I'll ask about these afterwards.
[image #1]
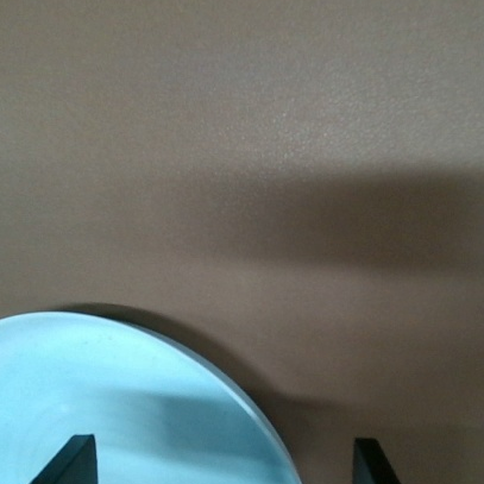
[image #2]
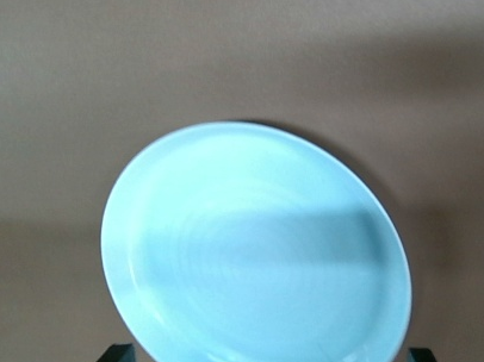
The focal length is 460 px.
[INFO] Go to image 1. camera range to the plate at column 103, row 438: 193 mm
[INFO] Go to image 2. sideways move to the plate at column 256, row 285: Left by 19 mm
